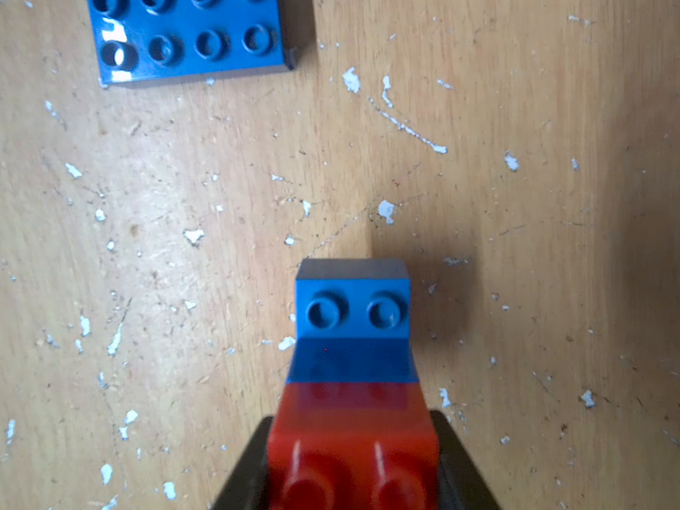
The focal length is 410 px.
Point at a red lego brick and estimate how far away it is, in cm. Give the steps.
Position in the image: (351, 441)
Opposite edges: (270, 477), (436, 477)
Apparent span = 436 − 270 = 166 px
Real span ≈ 3.1 cm
Distance from the camera = focal length × real span ÷ apparent span = 410 × 3.1 ÷ 166 = 7.7 cm
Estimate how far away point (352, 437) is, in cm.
7.6
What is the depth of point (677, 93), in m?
0.155
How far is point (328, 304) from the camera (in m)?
0.109
